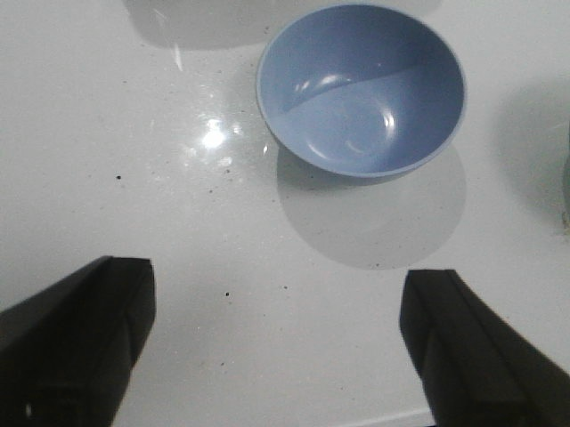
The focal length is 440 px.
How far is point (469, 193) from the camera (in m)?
0.312
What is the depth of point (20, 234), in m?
0.301
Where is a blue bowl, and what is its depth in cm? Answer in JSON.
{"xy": [361, 84], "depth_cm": 33.7}
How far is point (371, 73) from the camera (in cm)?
33.4
